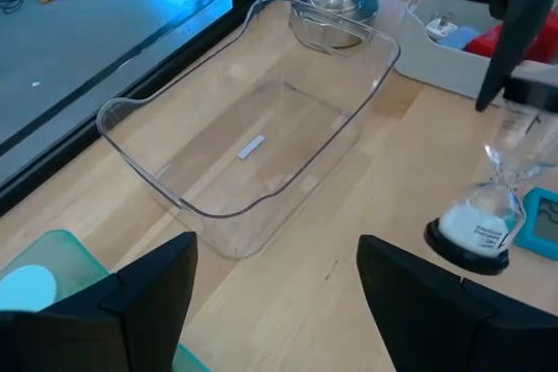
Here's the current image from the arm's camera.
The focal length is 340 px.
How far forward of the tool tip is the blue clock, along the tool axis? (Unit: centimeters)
16.9
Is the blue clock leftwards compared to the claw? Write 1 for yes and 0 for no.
0
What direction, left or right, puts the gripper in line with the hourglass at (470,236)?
right
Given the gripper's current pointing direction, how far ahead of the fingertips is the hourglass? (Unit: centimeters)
7.5
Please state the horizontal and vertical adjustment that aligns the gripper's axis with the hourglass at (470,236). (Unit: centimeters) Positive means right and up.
12.1, -3.6
